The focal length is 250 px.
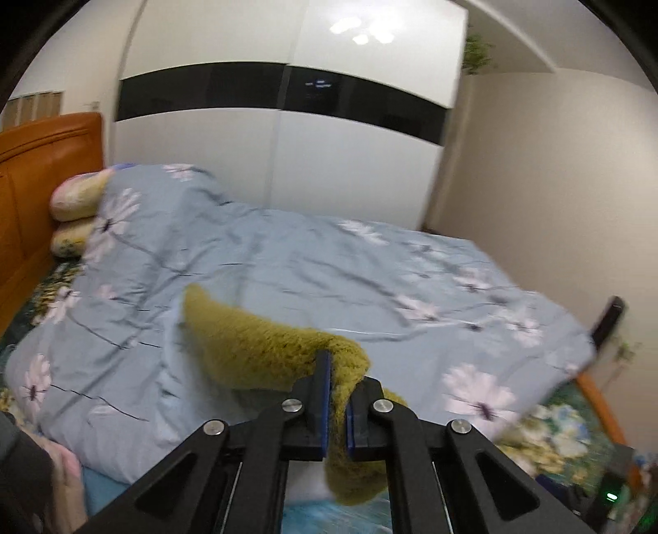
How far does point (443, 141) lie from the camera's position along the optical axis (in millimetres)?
1319

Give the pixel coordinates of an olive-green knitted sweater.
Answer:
[255,349]

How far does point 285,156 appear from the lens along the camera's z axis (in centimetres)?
124.3

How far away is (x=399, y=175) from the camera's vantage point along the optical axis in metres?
1.421

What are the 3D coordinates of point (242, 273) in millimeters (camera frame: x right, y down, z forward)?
(-250, -40, 677)

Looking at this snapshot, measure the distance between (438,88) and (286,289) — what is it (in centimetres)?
151.2

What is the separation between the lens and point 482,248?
7.067 ft

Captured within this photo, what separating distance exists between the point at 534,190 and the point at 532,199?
0.276 feet

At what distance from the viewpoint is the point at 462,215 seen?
2396 mm

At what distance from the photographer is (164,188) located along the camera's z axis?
0.612 meters

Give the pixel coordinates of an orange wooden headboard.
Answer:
(37, 185)

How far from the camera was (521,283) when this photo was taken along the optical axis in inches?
67.57

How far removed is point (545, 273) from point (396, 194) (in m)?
1.377

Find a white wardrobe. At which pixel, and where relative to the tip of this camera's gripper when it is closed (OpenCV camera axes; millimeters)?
(280,136), offset (-278, -854, 1035)

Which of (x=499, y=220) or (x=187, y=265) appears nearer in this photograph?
(x=187, y=265)

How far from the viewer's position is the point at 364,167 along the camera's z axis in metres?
1.360

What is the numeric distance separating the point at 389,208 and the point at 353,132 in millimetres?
542

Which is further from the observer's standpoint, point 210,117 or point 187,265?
point 210,117

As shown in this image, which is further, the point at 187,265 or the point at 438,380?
the point at 187,265

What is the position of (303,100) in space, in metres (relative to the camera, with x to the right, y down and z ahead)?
(-0.152, -0.997, 1.062)
